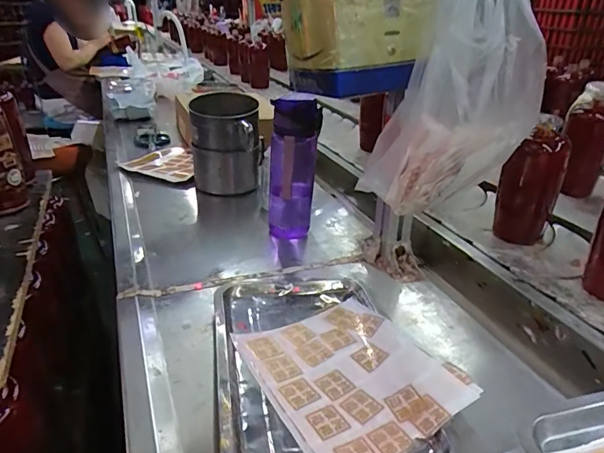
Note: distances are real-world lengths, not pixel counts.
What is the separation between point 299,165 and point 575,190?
0.534m

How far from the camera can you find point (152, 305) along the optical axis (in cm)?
55.9

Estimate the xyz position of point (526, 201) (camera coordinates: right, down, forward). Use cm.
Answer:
(33.6, -3.7, 67.2)

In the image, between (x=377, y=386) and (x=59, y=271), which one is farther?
(x=59, y=271)

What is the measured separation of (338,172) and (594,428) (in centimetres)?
72.0

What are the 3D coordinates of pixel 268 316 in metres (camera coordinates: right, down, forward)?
(-0.041, 0.111, 0.552)

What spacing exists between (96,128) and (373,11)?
4.728 ft

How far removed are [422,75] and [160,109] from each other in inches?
45.61

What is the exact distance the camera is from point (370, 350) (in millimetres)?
503

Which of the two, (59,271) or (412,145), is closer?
(412,145)

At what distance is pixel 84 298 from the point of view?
0.796m

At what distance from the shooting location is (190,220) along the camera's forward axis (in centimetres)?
77.8

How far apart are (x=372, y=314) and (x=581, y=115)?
1.897 feet

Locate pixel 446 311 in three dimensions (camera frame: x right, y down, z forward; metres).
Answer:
(0.189, 0.111, 0.587)

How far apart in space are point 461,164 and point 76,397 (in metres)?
0.616

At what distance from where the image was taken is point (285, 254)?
2.329 ft

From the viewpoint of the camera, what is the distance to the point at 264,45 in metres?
1.558

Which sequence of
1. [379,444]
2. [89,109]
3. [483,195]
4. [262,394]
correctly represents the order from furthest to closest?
[89,109] → [483,195] → [262,394] → [379,444]

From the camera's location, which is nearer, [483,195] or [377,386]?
[377,386]

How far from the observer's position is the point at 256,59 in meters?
1.566

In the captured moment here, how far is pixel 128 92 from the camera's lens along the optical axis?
1.238 meters

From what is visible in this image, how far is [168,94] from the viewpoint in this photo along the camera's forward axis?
4.554ft

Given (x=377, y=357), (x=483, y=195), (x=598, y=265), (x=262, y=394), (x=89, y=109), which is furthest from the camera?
(x=89, y=109)
